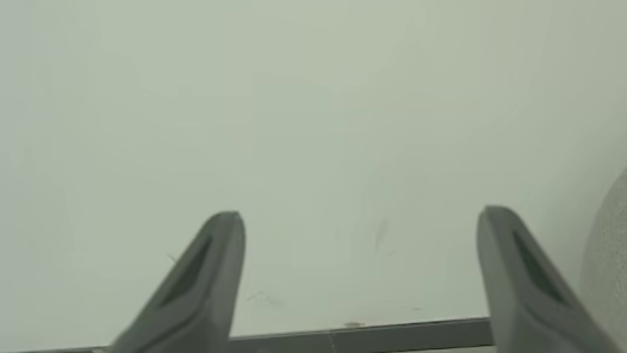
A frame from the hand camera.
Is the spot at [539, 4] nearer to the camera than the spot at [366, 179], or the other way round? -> The spot at [539, 4]
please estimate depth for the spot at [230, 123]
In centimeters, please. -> Approx. 60.1 centimeters
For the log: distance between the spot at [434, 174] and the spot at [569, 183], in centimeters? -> Approx. 12.9 centimeters
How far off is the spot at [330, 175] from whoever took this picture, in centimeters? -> Approx. 61.3 centimeters
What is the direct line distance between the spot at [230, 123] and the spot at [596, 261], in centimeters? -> Approx. 36.1 centimeters
